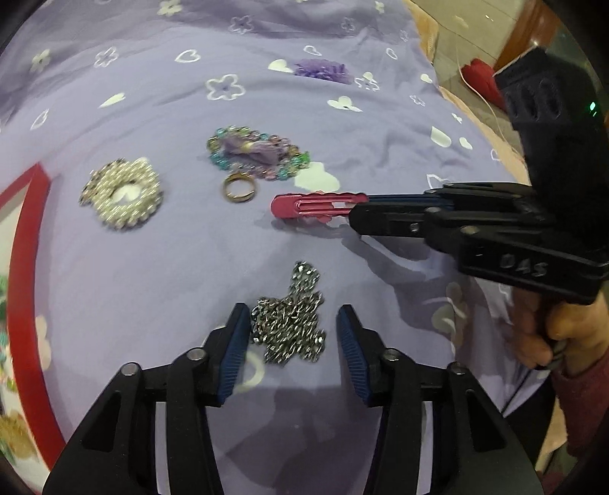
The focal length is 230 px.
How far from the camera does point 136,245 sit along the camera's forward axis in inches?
4.90

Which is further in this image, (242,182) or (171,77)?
(171,77)

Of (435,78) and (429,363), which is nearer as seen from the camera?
(429,363)

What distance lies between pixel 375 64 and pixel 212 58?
376 mm

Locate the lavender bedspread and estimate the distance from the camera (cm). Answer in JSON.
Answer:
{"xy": [152, 266], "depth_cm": 12.1}

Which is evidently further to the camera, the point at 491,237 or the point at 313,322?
the point at 313,322

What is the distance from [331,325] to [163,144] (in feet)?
0.622

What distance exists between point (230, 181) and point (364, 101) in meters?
0.223

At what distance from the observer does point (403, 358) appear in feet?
0.240

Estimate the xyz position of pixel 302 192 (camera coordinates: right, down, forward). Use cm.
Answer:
(0.6, -4.2, 16.8)

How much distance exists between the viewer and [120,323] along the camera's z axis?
0.101 meters

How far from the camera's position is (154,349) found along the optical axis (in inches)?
3.92

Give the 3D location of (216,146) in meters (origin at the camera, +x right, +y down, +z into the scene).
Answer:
(-0.058, -0.079, 0.159)

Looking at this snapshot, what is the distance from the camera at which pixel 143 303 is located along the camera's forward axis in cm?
11.0

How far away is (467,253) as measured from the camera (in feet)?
0.241

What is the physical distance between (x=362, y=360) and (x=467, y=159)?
34.6 centimetres

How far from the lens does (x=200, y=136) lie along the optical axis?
6.84 inches

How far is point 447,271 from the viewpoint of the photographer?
0.425 feet
